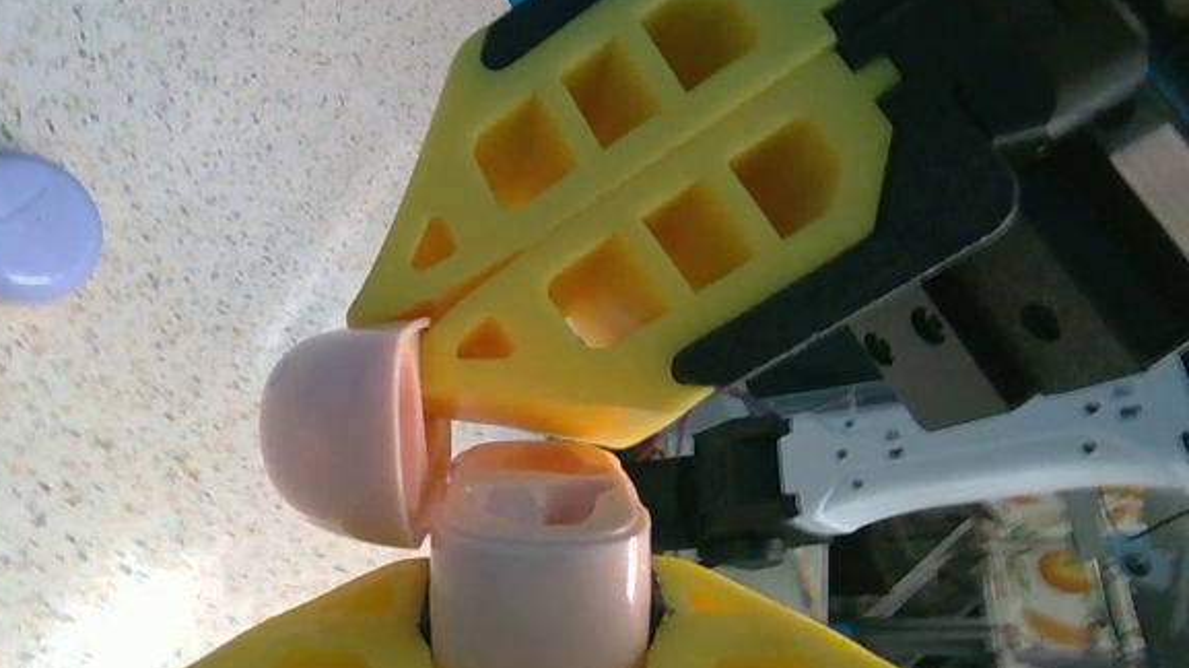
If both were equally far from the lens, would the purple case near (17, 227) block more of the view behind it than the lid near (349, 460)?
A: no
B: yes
B
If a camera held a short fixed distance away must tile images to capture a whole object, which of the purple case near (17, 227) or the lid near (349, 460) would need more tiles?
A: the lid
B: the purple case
B
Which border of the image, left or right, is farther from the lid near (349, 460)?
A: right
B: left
A
